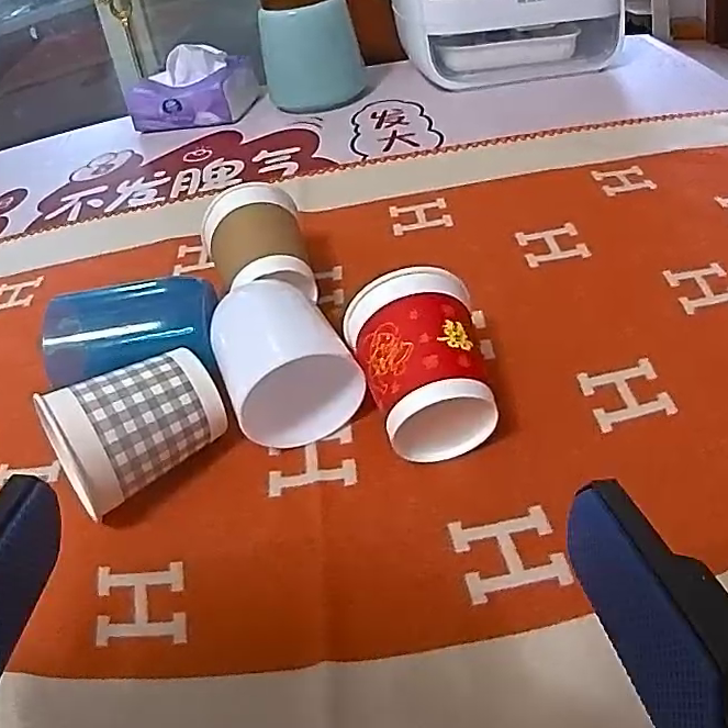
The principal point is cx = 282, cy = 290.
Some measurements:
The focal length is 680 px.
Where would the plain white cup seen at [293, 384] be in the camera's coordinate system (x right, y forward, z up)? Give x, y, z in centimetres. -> (-0.9, 33.7, -4.0)
